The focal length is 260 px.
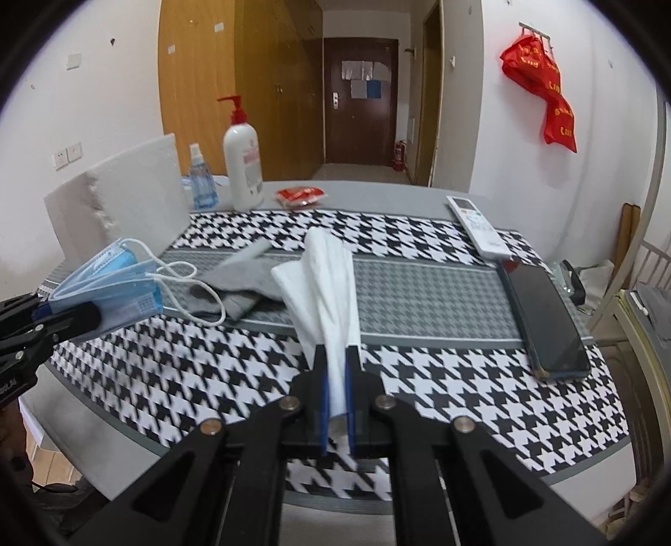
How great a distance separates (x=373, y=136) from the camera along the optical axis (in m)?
3.248

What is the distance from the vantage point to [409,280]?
253 millimetres

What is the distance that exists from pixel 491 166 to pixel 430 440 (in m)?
1.377

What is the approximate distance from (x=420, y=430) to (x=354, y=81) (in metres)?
3.938

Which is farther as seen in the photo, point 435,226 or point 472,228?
point 435,226

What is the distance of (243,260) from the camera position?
0.888 ft

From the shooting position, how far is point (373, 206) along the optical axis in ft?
1.305

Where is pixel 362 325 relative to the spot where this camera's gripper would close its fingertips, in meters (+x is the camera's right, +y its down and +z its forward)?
(0.021, -0.004, 0.080)

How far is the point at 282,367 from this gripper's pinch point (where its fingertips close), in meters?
0.067

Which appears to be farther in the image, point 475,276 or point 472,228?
point 472,228

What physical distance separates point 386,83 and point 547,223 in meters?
2.947

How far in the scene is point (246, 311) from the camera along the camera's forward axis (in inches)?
8.74

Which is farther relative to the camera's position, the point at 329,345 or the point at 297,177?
the point at 297,177

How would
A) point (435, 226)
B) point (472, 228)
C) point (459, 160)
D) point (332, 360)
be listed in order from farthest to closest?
point (459, 160)
point (435, 226)
point (472, 228)
point (332, 360)

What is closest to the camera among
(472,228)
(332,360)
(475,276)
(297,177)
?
(332,360)

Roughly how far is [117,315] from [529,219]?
5.455 ft

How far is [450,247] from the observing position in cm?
30.6

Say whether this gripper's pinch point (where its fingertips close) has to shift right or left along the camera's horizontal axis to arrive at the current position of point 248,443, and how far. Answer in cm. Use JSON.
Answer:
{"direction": "left", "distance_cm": 2.5}

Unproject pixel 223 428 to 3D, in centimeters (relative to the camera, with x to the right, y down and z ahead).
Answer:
(-3.4, 4.4, 6.4)

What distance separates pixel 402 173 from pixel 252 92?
2.502 meters

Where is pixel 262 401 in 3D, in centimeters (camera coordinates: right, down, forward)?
(-5.0, 7.8, 15.6)

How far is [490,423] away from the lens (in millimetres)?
134

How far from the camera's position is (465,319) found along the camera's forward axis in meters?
0.210

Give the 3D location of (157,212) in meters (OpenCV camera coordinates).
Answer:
(-0.246, -0.101, 0.283)

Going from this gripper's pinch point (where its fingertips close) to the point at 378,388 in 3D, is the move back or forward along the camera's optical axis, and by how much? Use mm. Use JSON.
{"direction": "back", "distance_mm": 38}

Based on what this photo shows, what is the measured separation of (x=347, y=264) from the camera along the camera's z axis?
0.156m

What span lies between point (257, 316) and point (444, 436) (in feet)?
0.610
